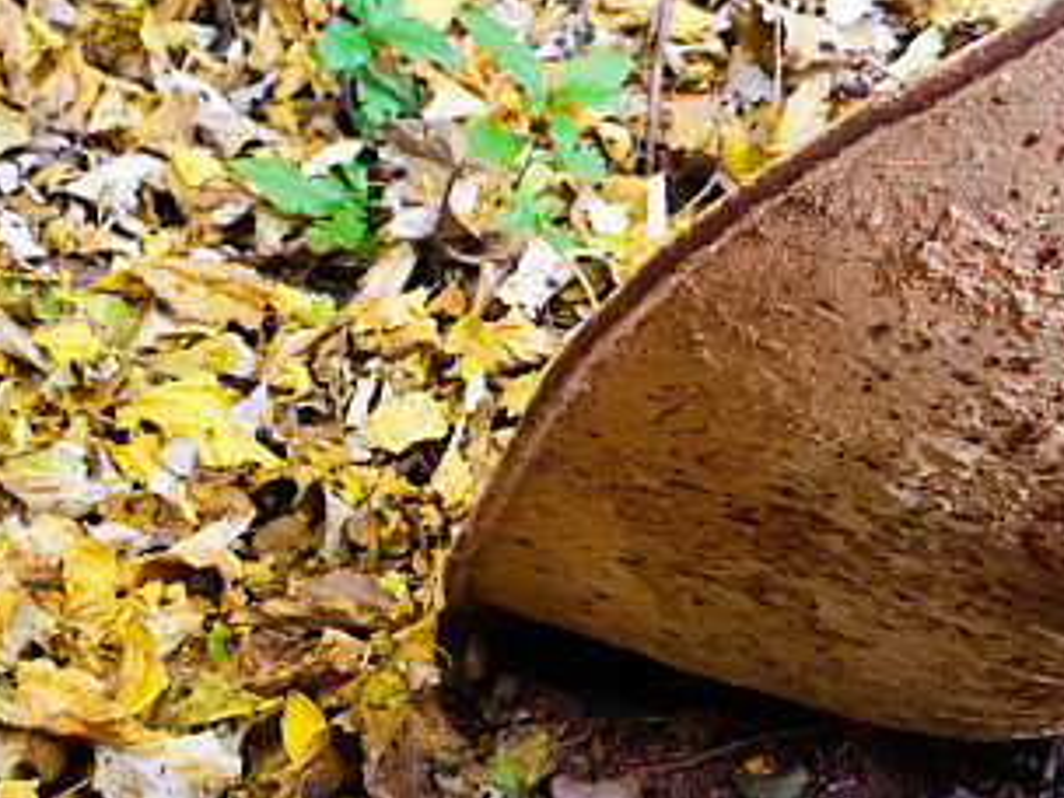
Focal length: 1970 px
Does the green plant at pixel (x=544, y=131) have a width larger than 0.2 ft? Yes or no?
=> Yes
What's the distance to the green plant at pixel (x=544, y=131) from the camera position in feet? Leave out the unit.
=> 5
